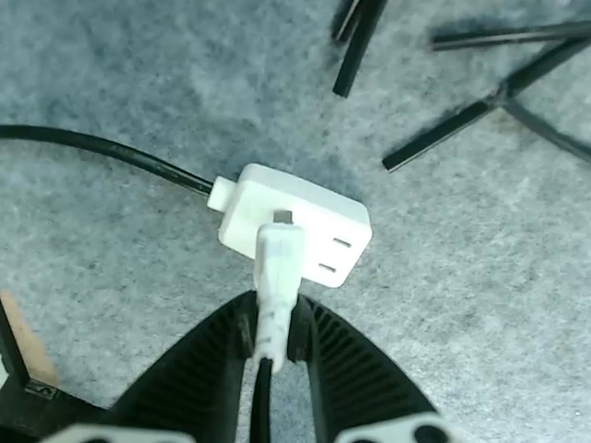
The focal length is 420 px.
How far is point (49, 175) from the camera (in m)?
0.148
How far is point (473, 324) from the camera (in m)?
0.188
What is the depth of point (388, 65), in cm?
12.9
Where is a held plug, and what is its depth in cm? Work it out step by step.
Pixel: (278, 268)
Edges: (269, 359), (282, 224)
Size in the image = √((282 − 269)² + (359 − 224)²) = 136 px
Real size ≈ 3.6 cm
Distance = focal length × real size ÷ size in the image = 420 × 3.6 ÷ 136 = 11.1 cm
